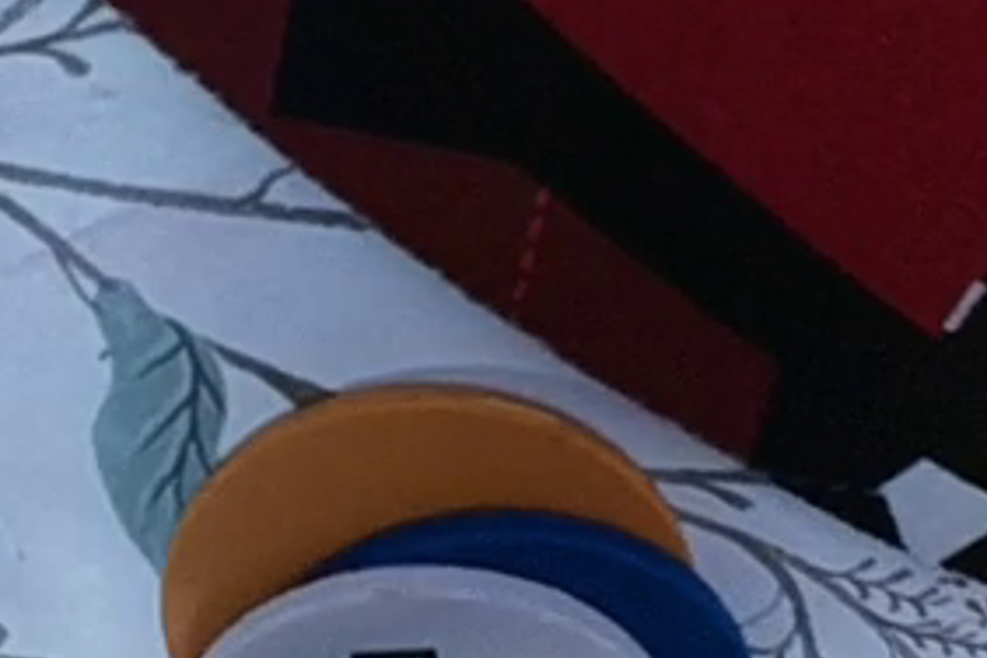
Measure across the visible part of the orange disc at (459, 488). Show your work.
Physical size: about 4.0 cm
Endpoints: (169, 558), (622, 450)
Apparent size = sqrt((622 - 169)^2 + (558 - 450)^2) = 466 px
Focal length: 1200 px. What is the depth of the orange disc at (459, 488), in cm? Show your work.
Depth = focal length * physical size / apparent size = 1200 * 4.0 / 466 = 10.3 cm
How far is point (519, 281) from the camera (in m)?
0.092
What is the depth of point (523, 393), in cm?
9.7
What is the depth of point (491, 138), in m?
0.087
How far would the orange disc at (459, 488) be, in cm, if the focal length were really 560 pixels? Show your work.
Depth = focal length * physical size / apparent size = 560 * 4.0 / 466 = 4.8 cm
